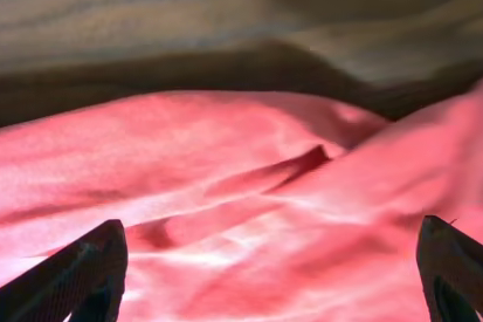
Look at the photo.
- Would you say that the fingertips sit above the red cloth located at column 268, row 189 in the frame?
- no
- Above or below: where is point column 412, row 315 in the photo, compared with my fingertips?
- below
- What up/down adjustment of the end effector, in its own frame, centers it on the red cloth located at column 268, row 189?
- 1.4 in down
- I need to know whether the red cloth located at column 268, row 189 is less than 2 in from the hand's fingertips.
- no
